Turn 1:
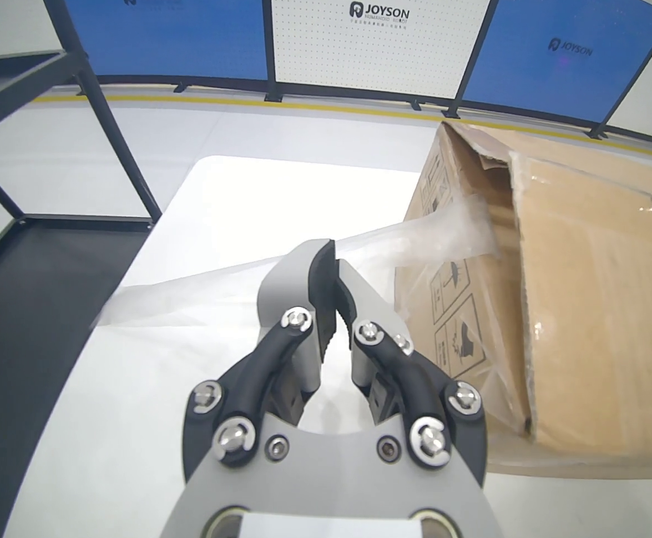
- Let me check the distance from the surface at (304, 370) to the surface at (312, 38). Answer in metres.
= 2.32
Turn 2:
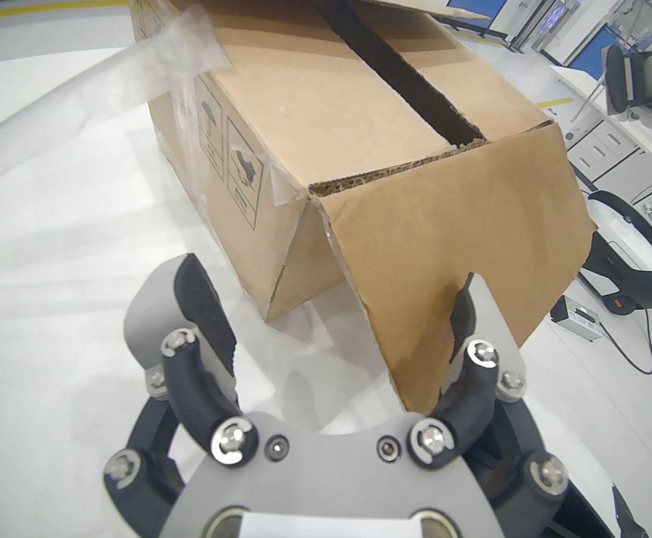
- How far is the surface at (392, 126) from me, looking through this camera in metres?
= 0.14
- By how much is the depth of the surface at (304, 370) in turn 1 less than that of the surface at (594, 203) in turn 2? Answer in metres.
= 1.28
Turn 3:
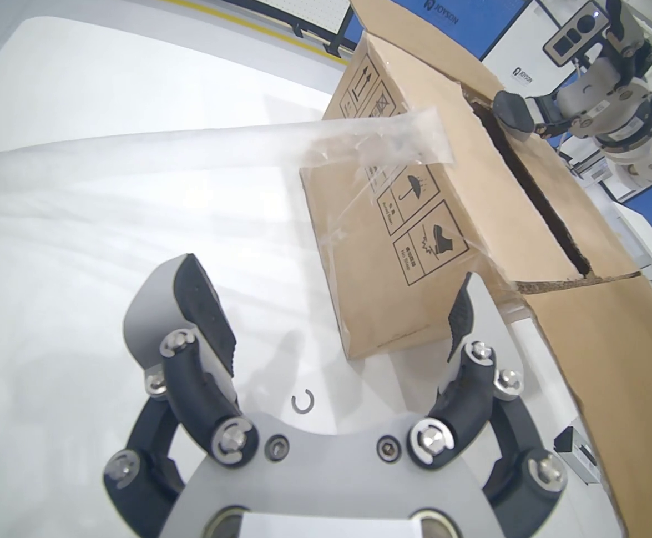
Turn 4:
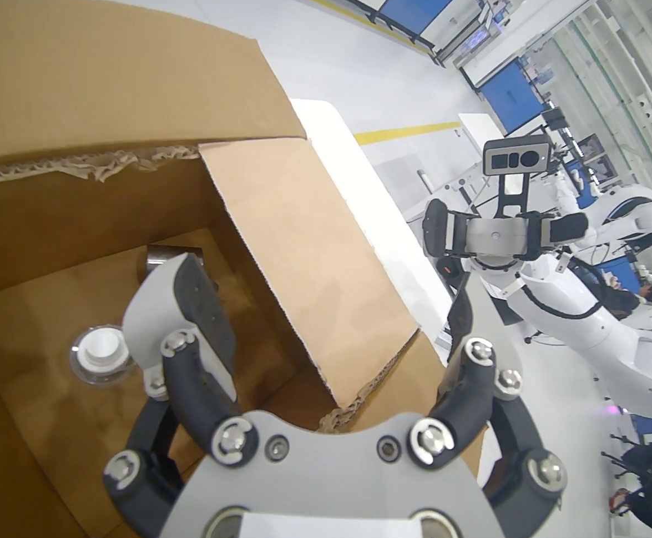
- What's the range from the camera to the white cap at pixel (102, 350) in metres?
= 0.22
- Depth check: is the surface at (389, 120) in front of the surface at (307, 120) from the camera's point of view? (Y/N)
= N
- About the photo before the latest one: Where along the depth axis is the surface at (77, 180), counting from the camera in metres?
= 0.21
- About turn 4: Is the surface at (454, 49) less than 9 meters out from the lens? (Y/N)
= Y
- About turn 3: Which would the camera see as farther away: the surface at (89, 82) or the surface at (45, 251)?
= surface at (89, 82)
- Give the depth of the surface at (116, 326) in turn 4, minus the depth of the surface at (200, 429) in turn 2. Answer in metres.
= 0.18
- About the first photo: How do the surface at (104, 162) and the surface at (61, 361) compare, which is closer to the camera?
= surface at (61, 361)
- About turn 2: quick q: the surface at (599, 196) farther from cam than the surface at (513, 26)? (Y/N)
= N
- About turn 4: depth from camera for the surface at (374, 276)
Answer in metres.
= 0.26
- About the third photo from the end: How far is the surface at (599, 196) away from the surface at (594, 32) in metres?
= 4.65
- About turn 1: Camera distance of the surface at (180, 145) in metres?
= 1.56
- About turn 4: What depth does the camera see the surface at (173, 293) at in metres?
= 0.08
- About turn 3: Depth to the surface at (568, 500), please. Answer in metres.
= 0.98
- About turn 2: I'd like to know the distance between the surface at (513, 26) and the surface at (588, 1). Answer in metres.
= 1.31
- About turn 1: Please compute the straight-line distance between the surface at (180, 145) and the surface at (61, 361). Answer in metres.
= 1.51
